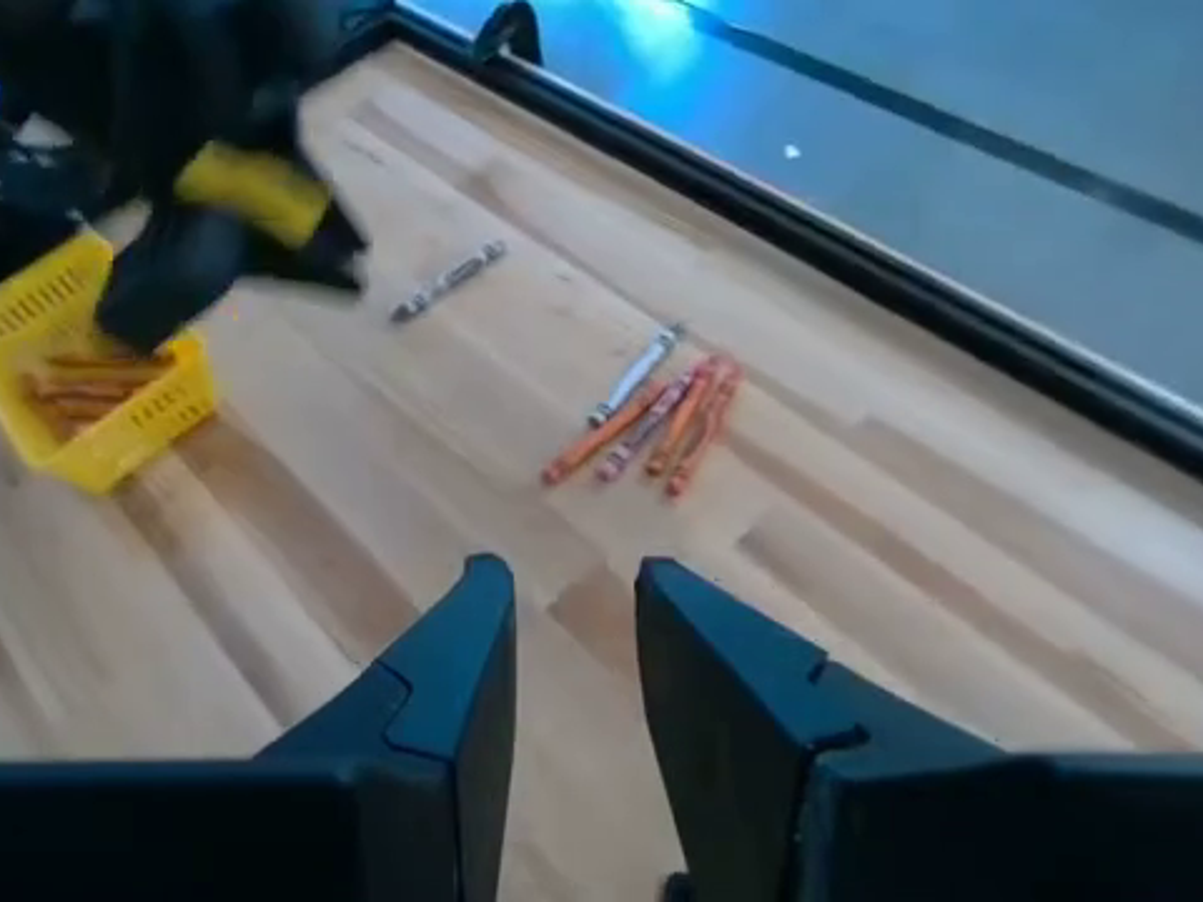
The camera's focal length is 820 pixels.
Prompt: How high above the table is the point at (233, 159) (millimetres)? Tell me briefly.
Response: Its height is 214 mm.

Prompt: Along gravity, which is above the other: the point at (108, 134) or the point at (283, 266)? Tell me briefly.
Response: The point at (108, 134) is higher.

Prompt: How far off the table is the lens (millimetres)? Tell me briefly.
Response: The camera is at 389 mm.

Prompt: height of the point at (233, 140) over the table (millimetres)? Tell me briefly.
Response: Its height is 219 mm.

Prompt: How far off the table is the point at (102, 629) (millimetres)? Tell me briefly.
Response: It's 0 mm up.

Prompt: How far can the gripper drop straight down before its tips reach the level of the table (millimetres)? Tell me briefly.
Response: I'd estimate 286 mm.

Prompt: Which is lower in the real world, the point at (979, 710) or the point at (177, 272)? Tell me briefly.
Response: It's the point at (979, 710).

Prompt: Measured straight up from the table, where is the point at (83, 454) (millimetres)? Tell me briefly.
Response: It's 45 mm up.

